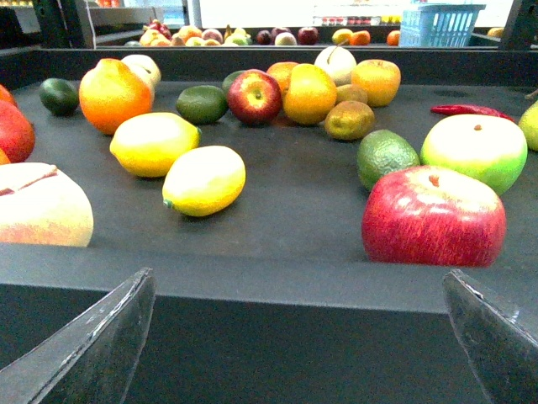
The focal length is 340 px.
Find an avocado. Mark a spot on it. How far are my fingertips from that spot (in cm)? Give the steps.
Where the fingertips would meet: at (295, 281), depth ≈ 10.0 cm
Avocado: at (387, 156), depth ≈ 30.5 cm
Forward = object depth − fingertip depth = 30.5 − 10.0 = 20.5 cm
Right of the fingertips ≈ 10.0 cm
Down from the fingertips ≈ -6.8 cm
Total distance = √(forward² + right² + down²) = √(20.5² + 10.0² + (-6.8)²) = 23.8 cm
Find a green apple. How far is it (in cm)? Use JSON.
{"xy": [475, 151], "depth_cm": 27.9}
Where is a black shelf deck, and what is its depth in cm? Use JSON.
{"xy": [294, 228], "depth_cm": 29.1}
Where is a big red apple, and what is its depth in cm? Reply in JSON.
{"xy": [435, 215], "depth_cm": 18.5}
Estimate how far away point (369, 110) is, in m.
0.47
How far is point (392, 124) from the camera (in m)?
0.53
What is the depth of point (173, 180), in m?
0.29
